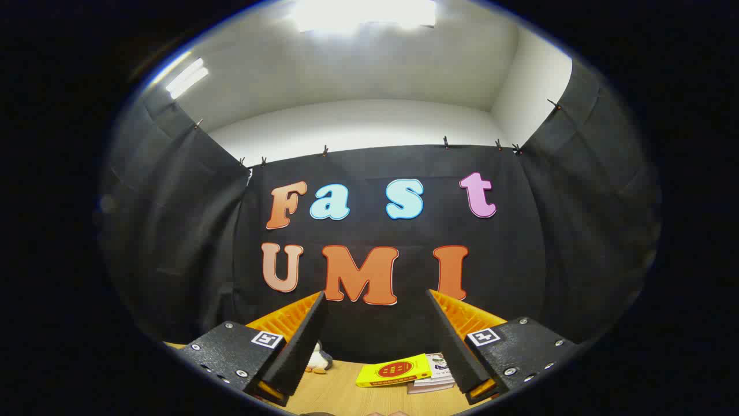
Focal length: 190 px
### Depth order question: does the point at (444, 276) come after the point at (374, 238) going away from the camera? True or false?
false

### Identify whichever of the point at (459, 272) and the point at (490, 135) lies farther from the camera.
the point at (490, 135)

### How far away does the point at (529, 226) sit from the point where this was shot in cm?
approximately 71.3 cm

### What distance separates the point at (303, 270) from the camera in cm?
approximately 91.5 cm

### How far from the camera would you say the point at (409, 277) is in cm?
approximately 77.6 cm

